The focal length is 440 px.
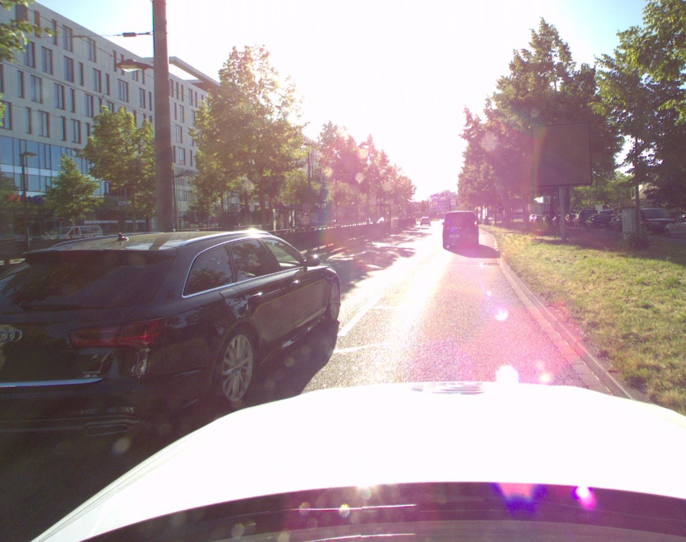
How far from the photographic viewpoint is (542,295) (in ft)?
24.1

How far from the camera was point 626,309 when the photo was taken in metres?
5.52

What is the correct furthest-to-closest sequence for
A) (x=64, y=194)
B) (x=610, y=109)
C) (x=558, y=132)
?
(x=64, y=194) > (x=558, y=132) > (x=610, y=109)

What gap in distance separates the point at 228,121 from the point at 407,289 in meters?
7.91

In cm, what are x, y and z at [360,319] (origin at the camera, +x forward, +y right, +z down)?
(731, 35, 76)

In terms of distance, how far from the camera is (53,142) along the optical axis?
54971 millimetres

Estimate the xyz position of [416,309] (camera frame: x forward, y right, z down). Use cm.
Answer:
(744, 128, 65)

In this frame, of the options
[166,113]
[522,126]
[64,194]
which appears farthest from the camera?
[64,194]

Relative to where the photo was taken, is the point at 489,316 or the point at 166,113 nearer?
the point at 489,316

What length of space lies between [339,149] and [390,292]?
624 inches

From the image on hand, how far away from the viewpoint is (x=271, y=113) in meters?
15.9

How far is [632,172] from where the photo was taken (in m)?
14.3

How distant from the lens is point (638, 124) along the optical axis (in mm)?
11847

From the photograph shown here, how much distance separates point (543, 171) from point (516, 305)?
12.2 m

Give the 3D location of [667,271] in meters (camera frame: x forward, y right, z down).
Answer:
(8.36, 7.01, 0.09)

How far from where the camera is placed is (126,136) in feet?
86.6

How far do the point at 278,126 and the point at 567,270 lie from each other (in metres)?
9.91

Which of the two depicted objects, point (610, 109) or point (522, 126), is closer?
point (610, 109)

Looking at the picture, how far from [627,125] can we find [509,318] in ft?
33.6

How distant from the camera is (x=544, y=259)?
12.0 metres

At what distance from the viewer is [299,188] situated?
55.1 m

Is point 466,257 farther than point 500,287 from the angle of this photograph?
Yes

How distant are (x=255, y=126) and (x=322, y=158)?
8977 mm
